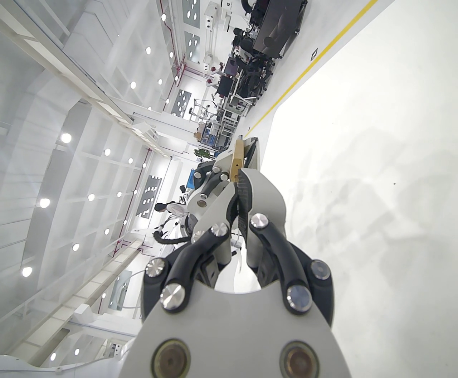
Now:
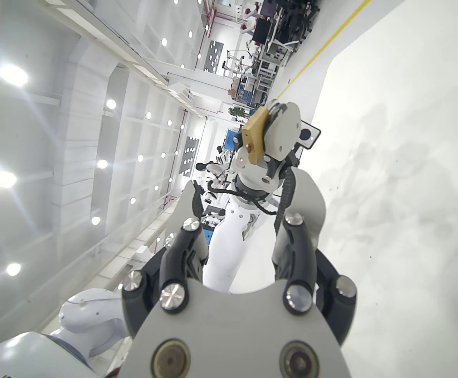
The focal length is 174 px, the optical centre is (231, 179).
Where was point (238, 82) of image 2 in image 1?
[204, 126]
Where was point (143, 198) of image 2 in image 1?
[89, 244]
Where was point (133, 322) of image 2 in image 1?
on the gripper
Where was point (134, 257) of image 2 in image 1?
[71, 319]
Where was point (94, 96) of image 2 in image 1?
[48, 128]
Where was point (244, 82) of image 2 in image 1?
[209, 127]
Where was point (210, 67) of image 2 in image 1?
[177, 112]
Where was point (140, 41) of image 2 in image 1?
[107, 82]
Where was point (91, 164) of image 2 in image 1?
[30, 202]
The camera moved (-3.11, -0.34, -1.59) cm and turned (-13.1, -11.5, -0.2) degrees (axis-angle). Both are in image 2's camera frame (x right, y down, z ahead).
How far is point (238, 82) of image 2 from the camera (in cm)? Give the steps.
Match in image 1: (204, 126)
Lens distortion: small
Corrected for the turn = (204, 126) rotated by (13.1, 11.5, 0.2) degrees = (239, 79)
Disparity in y = 79 - 82 = -3 px, too small to triangulate
Depth ≈ 485.0 cm
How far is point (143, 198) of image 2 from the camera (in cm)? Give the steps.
Match in image 1: (89, 244)
Lens distortion: too large to triangulate
Depth ≈ 540.1 cm
